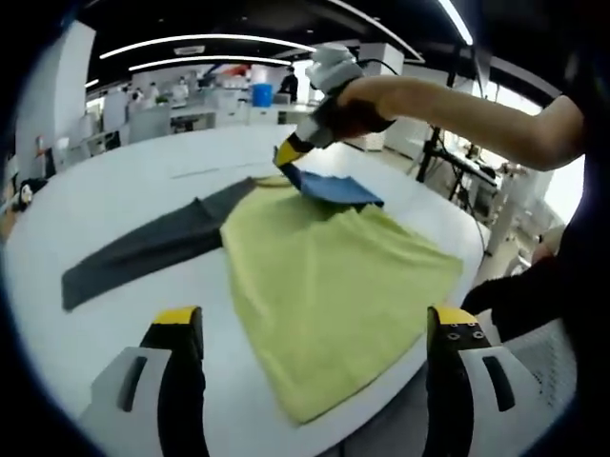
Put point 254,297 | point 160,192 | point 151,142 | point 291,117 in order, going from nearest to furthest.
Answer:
point 254,297 < point 160,192 < point 151,142 < point 291,117

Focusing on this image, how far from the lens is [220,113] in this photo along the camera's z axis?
1882 millimetres

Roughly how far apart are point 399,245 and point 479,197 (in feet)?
6.14

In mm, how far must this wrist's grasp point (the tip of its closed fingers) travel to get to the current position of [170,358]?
91

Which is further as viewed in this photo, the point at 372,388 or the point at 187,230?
the point at 187,230

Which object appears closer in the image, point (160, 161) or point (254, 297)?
point (254, 297)

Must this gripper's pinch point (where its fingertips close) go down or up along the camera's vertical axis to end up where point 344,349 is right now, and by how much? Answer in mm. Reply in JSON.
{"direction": "down", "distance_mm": 75}

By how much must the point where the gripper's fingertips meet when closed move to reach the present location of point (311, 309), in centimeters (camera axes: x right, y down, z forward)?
(0.0, 4.3, 8.3)

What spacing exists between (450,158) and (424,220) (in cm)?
41.6

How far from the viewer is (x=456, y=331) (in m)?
0.07

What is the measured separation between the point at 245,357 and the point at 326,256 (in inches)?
6.76

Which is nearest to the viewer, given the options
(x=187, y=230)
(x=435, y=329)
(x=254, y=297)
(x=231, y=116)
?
(x=435, y=329)

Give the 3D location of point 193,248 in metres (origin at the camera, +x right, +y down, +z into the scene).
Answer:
(-0.166, 0.033, 0.246)

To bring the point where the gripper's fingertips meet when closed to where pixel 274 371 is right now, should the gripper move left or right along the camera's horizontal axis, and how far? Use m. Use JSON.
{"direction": "left", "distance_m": 0.033}

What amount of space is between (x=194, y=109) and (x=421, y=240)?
2926 millimetres

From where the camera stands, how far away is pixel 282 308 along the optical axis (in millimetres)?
203

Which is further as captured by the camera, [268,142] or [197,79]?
[197,79]

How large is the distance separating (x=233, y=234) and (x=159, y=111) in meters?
1.76

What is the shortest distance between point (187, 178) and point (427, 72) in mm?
5398

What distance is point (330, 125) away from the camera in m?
0.23

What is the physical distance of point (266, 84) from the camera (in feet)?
7.13

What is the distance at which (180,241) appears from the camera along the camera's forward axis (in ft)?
0.81

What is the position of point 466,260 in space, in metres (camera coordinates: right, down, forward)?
(0.311, 0.074, 0.321)

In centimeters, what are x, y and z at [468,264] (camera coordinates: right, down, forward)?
(31.0, 8.0, 31.3)

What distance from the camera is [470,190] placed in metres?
1.57

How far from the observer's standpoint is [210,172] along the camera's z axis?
449 mm

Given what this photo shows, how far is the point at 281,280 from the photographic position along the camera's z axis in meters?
0.23
